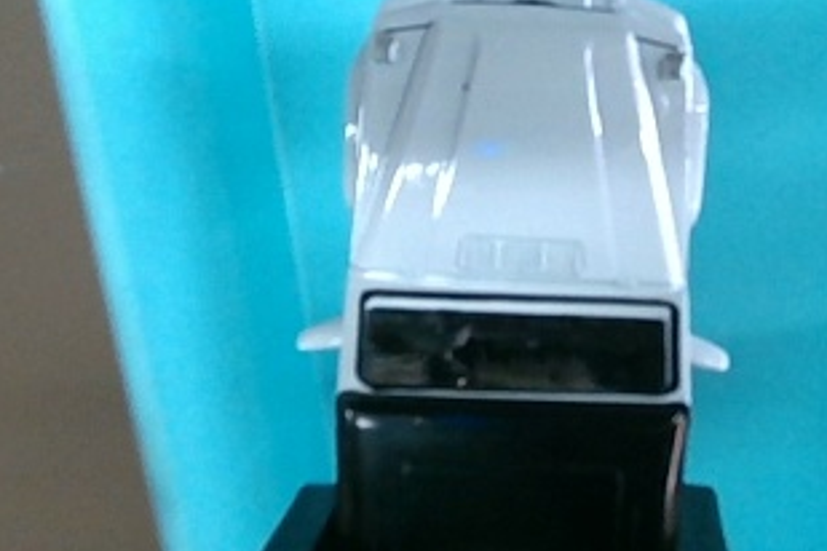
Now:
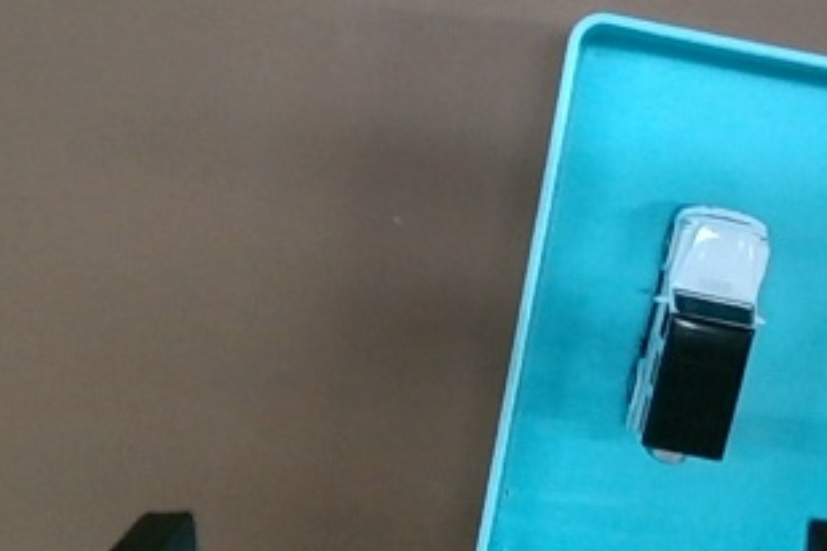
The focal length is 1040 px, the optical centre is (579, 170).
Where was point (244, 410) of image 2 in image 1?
out of view
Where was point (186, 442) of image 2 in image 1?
out of view
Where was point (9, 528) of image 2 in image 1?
out of view
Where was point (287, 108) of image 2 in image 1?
out of view
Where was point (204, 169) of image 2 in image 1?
out of view
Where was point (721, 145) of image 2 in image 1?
out of view
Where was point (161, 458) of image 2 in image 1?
out of view
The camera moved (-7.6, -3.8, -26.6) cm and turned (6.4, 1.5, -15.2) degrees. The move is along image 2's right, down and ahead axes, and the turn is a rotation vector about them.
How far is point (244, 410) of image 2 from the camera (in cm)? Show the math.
Same point in image 1: out of view, so can't triangulate
Depth by eye ≈ 56.7 cm
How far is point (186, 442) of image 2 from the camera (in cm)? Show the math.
Same point in image 1: out of view, so can't triangulate
Depth by eye ≈ 56.9 cm
